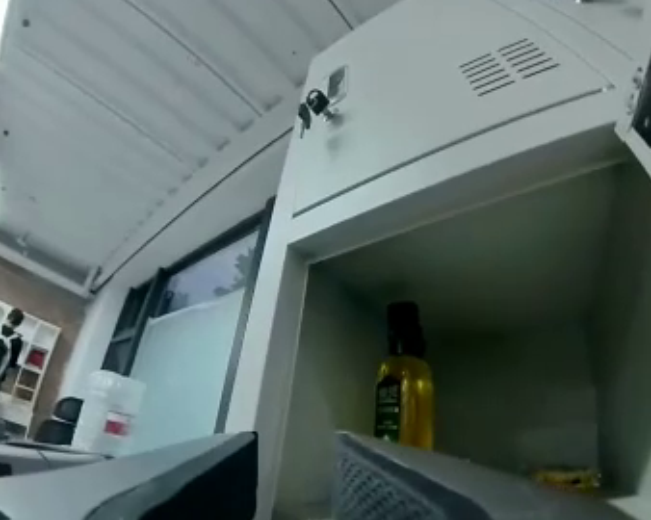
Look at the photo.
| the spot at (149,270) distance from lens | 120.1 in |
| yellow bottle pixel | (401,376) |
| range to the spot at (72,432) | 49.8 in |
